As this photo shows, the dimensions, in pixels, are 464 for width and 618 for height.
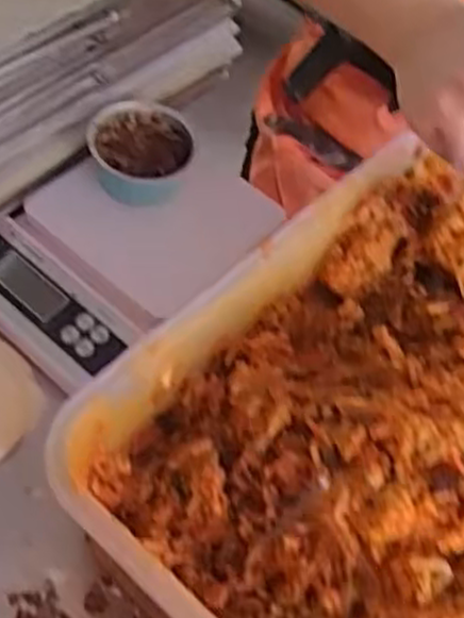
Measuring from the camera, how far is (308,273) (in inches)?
22.96

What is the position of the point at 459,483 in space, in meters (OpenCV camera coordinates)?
(0.117, 0.090, 0.433)

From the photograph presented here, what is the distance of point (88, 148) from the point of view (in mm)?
629

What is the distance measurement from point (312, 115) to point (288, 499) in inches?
20.46

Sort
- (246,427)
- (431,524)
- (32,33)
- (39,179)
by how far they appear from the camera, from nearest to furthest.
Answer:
(431,524) < (246,427) < (32,33) < (39,179)

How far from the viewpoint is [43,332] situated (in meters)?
0.577

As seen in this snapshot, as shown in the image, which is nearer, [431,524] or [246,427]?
[431,524]

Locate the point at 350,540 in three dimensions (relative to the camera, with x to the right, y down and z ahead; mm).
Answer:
(63, 124, 444)

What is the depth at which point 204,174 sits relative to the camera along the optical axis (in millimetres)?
639

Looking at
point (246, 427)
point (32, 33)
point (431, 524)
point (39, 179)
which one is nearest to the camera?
point (431, 524)

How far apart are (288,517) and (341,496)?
0.112 feet

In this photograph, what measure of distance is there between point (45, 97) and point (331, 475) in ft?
1.128

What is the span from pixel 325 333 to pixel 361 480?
0.131m

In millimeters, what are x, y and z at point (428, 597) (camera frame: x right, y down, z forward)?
(100, 148, 426)

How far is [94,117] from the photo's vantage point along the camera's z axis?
2.054ft

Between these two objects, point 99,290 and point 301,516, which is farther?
point 99,290

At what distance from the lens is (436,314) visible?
55.8 cm

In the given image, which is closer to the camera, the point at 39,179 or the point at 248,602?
the point at 248,602

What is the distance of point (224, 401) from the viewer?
506 mm

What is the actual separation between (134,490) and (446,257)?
255 millimetres

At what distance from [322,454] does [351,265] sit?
0.168m

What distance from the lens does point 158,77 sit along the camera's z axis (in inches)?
27.24

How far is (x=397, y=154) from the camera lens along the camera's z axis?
0.615 meters
